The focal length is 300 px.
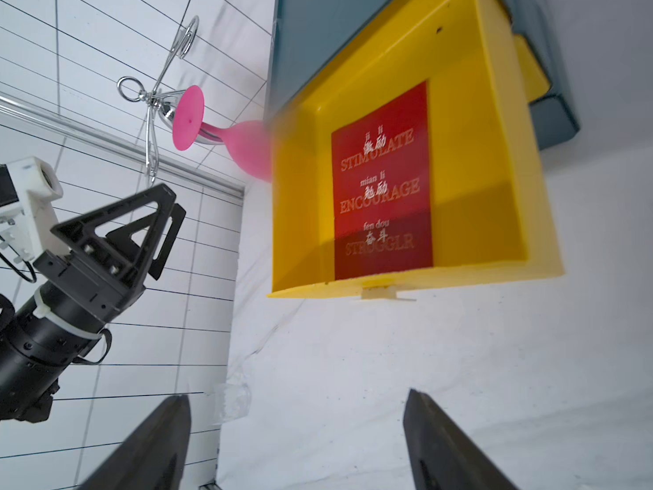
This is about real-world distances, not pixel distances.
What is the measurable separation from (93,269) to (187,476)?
68.2 cm

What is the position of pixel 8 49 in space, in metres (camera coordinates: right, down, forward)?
(-0.568, -0.325, 0.465)

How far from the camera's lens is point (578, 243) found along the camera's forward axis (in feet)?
0.918

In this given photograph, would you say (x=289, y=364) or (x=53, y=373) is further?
(x=289, y=364)

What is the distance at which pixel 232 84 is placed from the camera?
0.550m

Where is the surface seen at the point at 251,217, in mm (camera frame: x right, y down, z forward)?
(-207, -70, 787)

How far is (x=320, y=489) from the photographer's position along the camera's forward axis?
0.424 meters

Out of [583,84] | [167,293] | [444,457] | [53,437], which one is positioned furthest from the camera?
[167,293]

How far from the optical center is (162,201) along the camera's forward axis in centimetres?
22.1

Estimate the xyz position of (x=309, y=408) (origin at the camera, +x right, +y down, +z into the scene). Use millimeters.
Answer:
(-29, 242, 474)

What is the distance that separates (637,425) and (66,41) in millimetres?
827

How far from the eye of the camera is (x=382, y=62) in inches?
10.33

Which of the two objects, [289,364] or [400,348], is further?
[289,364]

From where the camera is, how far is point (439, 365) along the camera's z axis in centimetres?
34.2

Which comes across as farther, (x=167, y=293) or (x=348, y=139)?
(x=167, y=293)

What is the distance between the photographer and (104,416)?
1.884ft

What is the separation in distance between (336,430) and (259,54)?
566mm

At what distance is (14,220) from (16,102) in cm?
60.3

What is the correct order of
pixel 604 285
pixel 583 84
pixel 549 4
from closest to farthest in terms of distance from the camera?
pixel 604 285, pixel 583 84, pixel 549 4

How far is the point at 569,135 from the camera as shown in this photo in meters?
0.294

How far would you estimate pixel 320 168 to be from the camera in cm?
30.9

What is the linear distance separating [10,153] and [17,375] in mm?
635

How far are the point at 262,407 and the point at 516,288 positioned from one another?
478mm
